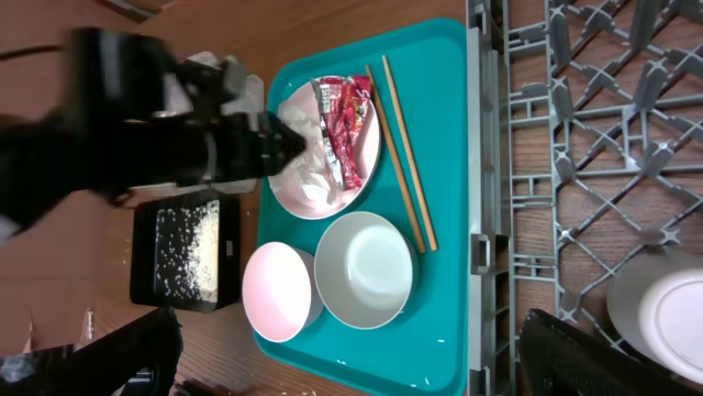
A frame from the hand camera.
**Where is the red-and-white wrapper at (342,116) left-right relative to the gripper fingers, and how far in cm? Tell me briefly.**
For the red-and-white wrapper at (342,116): 1.0 cm left.

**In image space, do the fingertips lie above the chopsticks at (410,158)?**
No.

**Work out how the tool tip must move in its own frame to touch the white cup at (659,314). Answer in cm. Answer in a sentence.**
It's 15.7 cm right, 5.7 cm down and 6.7 cm forward in the gripper's frame.

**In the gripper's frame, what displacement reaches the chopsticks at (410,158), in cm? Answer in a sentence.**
Move the gripper 6.7 cm right, 5.6 cm down and 30.9 cm forward.

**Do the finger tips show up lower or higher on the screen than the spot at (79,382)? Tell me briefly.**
In the photo, the finger tips appear higher than the spot at (79,382).

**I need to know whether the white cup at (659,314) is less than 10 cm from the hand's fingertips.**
no

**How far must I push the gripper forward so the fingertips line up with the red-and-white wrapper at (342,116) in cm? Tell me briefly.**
34.4 cm forward.

